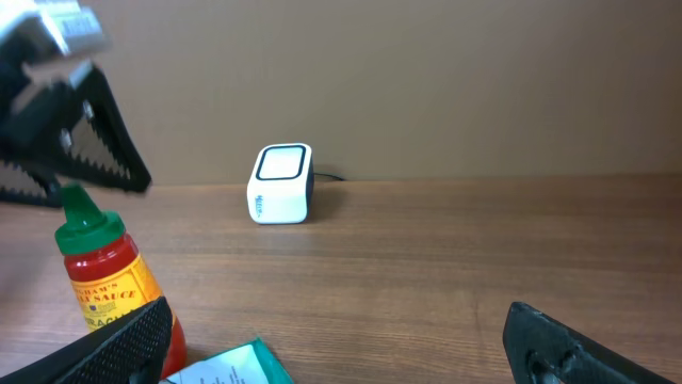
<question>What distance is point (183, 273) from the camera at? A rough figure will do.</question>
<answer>~0.43 m</answer>
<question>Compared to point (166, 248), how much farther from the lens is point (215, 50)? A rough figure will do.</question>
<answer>~0.08 m</answer>
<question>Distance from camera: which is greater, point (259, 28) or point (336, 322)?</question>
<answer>point (259, 28)</answer>
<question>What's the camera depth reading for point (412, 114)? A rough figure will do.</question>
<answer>~0.57 m</answer>
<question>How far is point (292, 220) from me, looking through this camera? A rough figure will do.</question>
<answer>~0.52 m</answer>
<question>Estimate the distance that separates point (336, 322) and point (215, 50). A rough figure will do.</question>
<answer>~0.48 m</answer>
